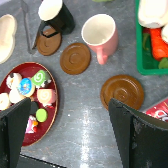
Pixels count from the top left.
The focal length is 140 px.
side-to-side offset of the plate @ (40, 134) from fingertips
(in cm) Answer: left 10.0 cm
side-to-side offset of the brown coaster @ (122, 92) from fingertips
(in cm) Answer: right 14.1 cm
How far should the end effector advance along its axis to be level with the plate @ (40, 134)? (in cm) Answer: 7.9 cm
Along the approach direction, how far must the gripper still advance to reach the brown coaster @ (122, 92)? (in cm) Answer: 13.2 cm
